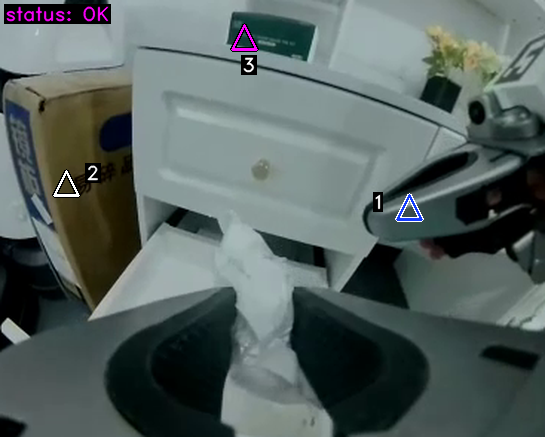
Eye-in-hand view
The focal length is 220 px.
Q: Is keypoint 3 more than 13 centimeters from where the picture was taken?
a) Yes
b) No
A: a
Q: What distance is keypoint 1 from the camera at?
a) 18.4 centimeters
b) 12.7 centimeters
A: b
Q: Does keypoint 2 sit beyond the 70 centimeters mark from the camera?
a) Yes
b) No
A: b
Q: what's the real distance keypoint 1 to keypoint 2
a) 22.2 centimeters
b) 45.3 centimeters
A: b
